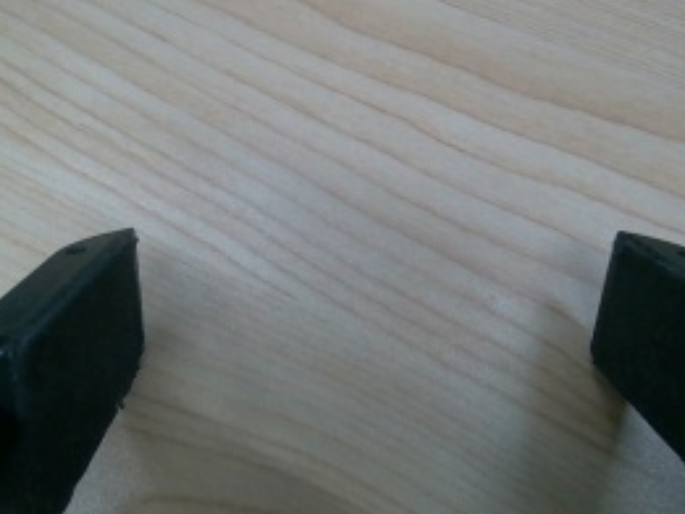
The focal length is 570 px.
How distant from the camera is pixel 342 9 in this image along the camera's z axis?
141 mm

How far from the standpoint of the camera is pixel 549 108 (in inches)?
5.10

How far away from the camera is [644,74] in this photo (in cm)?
13.5

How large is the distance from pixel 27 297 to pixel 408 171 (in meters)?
0.078

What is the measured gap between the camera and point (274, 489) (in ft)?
0.308

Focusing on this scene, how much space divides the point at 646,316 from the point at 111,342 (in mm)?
75

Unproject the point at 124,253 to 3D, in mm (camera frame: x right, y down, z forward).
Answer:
(-33, -1, 84)

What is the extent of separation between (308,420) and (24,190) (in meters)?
0.076

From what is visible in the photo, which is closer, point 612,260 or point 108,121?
point 612,260

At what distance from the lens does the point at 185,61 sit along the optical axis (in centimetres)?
13.2

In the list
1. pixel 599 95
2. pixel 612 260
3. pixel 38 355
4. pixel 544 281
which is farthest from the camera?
pixel 599 95

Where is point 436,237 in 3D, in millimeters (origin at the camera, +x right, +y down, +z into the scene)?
(19, -4, 115)

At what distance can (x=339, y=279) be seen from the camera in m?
0.110

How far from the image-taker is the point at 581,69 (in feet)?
0.443

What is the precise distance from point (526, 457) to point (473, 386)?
0.014 meters

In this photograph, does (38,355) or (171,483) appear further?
(171,483)

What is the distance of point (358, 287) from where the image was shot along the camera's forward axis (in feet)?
0.359

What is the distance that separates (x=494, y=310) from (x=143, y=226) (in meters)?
0.071

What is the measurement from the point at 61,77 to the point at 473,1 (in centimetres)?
10.3

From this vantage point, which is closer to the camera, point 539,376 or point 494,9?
point 539,376

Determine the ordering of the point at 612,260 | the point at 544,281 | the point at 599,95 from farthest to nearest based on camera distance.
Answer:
1. the point at 599,95
2. the point at 544,281
3. the point at 612,260

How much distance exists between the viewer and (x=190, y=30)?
0.448ft

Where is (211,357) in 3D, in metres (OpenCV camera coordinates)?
(-0.024, 0.018, 0.102)
